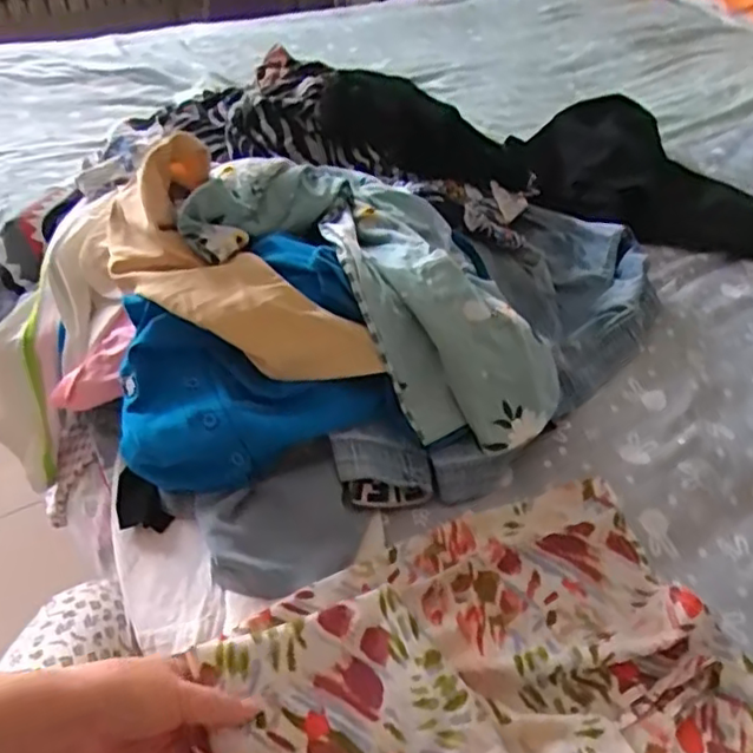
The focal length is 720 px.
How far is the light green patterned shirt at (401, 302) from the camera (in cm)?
68.0
